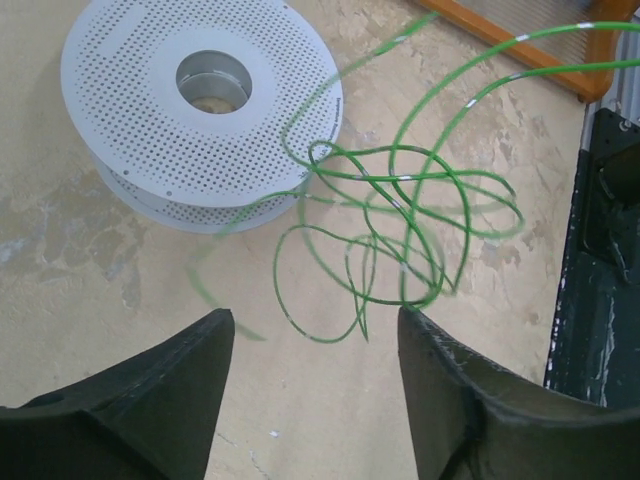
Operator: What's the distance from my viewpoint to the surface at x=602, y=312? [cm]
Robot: Around 43.5 cm
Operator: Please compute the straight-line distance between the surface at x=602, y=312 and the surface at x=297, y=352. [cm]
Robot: Around 32.7 cm
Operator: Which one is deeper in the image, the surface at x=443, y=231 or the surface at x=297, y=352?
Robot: The surface at x=443, y=231
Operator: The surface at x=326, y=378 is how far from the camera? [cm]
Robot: Around 34.8 cm
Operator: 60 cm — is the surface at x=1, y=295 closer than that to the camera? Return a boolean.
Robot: True
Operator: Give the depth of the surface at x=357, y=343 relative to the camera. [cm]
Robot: Around 36.3 cm
